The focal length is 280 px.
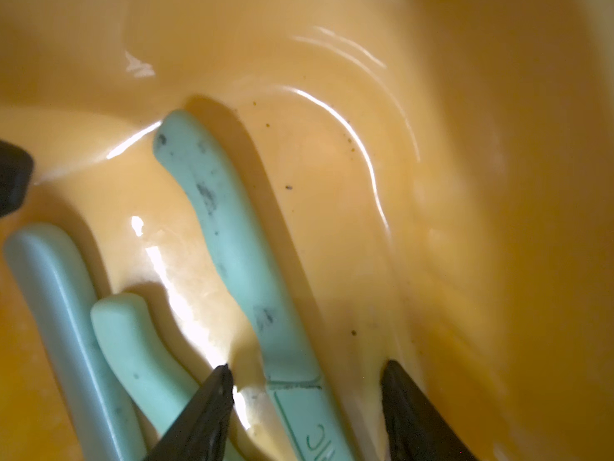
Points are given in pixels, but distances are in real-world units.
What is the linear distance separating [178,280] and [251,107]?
6.1 centimetres

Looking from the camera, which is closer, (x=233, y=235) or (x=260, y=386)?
(x=233, y=235)

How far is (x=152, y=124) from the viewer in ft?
0.293

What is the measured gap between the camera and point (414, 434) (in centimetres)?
7.2

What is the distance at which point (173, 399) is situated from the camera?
0.305 ft

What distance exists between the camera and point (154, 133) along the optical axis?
9.1 cm

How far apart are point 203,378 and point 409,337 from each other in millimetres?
74

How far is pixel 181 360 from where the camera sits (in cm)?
10.2

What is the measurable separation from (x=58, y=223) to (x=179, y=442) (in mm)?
81

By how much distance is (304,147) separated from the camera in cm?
9.0

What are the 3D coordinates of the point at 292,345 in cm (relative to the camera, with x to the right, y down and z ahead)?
(-0.4, 3.2, 8.6)

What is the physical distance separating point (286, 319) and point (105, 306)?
0.059 m

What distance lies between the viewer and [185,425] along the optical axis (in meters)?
0.069

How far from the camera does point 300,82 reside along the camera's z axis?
0.086m

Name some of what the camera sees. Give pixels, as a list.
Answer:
- yellow storage box [468,149]

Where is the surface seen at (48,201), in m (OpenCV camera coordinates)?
(-0.089, -0.009, 0.095)
